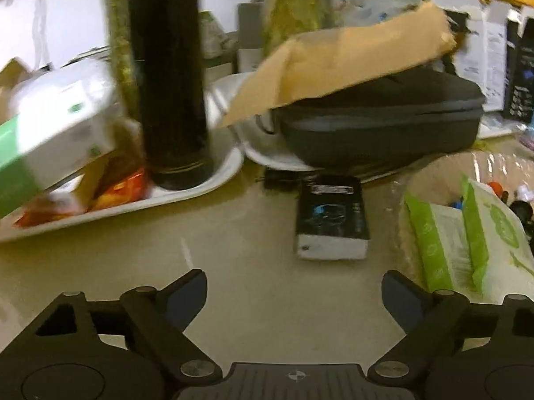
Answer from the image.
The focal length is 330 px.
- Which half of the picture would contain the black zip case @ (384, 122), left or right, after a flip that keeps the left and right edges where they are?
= right
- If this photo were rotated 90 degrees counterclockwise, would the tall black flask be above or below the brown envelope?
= below
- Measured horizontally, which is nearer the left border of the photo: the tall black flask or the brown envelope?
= the tall black flask
